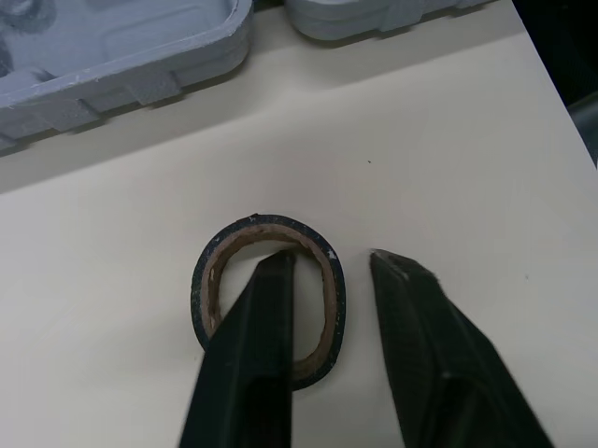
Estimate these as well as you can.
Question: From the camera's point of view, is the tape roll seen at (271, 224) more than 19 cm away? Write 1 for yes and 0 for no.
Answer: 0

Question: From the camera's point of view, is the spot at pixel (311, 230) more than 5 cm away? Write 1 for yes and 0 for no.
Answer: 1

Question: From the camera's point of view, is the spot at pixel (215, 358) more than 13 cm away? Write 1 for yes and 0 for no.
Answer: 0

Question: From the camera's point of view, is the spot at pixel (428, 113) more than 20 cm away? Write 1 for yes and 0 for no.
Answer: 0

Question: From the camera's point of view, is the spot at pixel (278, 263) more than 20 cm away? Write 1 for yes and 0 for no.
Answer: 0

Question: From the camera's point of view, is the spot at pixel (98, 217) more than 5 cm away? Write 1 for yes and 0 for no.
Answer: 1

